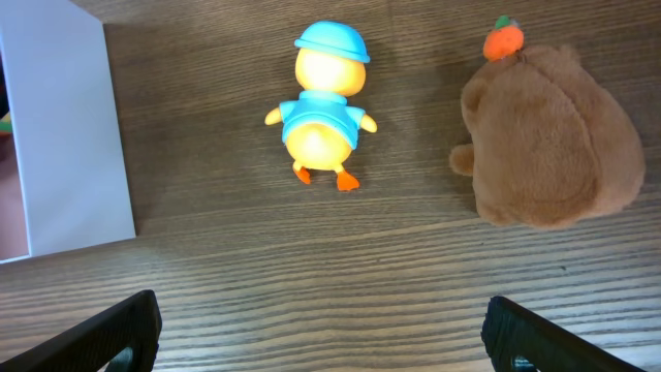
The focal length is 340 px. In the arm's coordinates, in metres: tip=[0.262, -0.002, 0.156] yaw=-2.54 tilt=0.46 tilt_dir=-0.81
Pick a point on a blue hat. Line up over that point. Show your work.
Blue hat: pixel (332, 37)
Going straight down, the gripper lands at: (345, 236)
Error right in the picture ≈ -0.008 m
Error up in the picture ≈ 0.137 m
Picture right, in the arm's axes = (cos(yaw), sin(yaw)) = (cos(-2.54), sin(-2.54)) = (-0.824, -0.566)
Picture up, in the arm's axes = (-sin(yaw), cos(yaw)) = (0.566, -0.824)
Move = error right * picture right + error up * picture up = -0.008 * (-0.824, -0.566) + 0.137 * (0.566, -0.824) = (0.084, -0.108) m
New position = tip + move = (0.262, -0.002) + (0.084, -0.108) = (0.346, -0.110) m
Distance to move = sqrt(0.084^2 + (-0.108)^2) = 0.137 m
Already lined up (within 0.02 m)? 0.137 >= 0.02, so no
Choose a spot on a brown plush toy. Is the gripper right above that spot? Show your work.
Brown plush toy: pixel (552, 160)
Going straight down, the gripper lands at: (345, 236)
Error right in the picture ≈ 0.109 m
Error up in the picture ≈ 0.050 m
Picture right, in the arm's axes = (cos(yaw), sin(yaw)) = (cos(-2.54), sin(-2.54)) = (-0.824, -0.566)
Picture up, in the arm's axes = (-sin(yaw), cos(yaw)) = (0.566, -0.824)
Move = error right * picture right + error up * picture up = 0.109 * (-0.824, -0.566) + 0.050 * (0.566, -0.824) = (-0.062, -0.103) m
New position = tip + move = (0.262, -0.002) + (-0.062, -0.103) = (0.200, -0.105) m
Distance to move = sqrt((-0.062)^2 + (-0.103)^2) = 0.120 m
Lined up (within 0.02 m)? 0.120 >= 0.02, so no
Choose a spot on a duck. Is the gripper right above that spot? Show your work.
Duck: pixel (322, 122)
Going straight down, the gripper lands at: (345, 236)
Error right in the picture ≈ -0.014 m
Error up in the picture ≈ 0.079 m
Picture right, in the arm's axes = (cos(yaw), sin(yaw)) = (cos(-2.54), sin(-2.54)) = (-0.824, -0.566)
Picture up, in the arm's axes = (-sin(yaw), cos(yaw)) = (0.566, -0.824)
Move = error right * picture right + error up * picture up = -0.014 * (-0.824, -0.566) + 0.079 * (0.566, -0.824) = (0.056, -0.057) m
New position = tip + move = (0.262, -0.002) + (0.056, -0.057) = (0.318, -0.059) m
Distance to move = sqrt(0.056^2 + (-0.057)^2) = 0.080 m
Lined up (within 0.02 m)? 0.080 >= 0.02, so no
